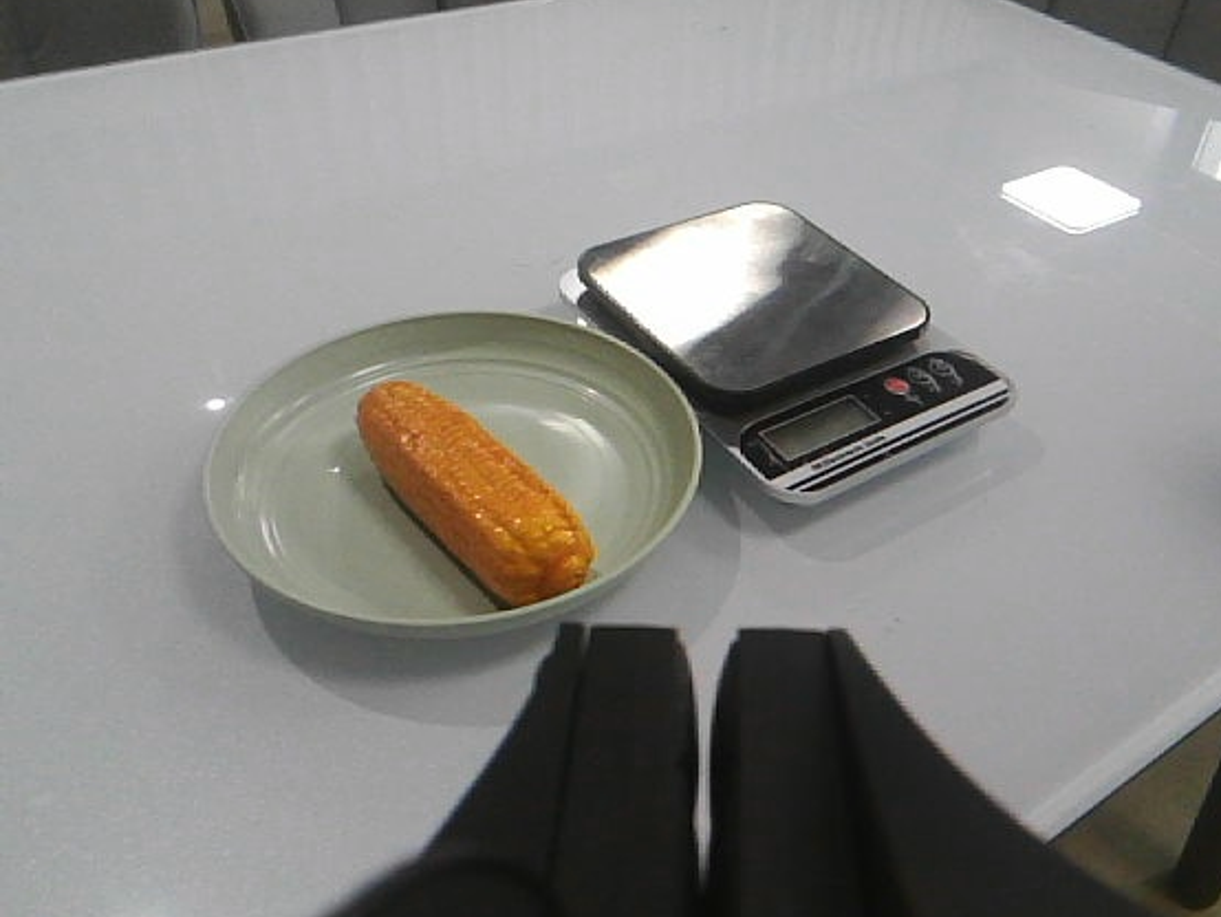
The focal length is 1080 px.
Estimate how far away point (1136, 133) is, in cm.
80.9
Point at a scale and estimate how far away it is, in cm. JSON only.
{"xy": [805, 358], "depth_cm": 49.1}
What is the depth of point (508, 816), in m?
0.081
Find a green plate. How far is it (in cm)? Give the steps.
Location: (300, 510)
Edges: (206, 475), (697, 475)
Span in pixels = 697 - 206 = 491 px
Physical span ~ 19.0 cm
Distance = focal length * physical span / span in pixels = 1080 * 19.0 / 491 = 41.8 cm
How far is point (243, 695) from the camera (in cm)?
38.0
